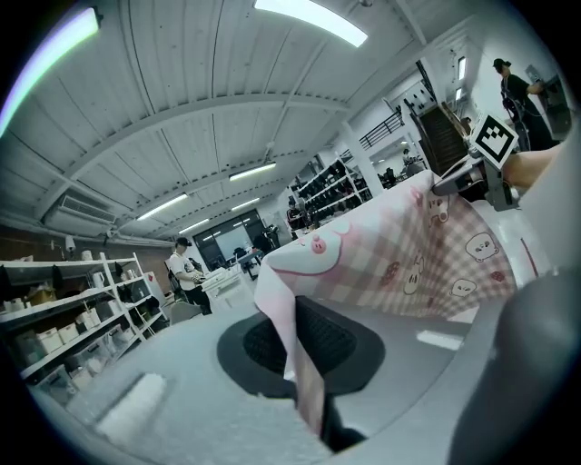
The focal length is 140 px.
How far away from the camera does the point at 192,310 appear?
1236mm
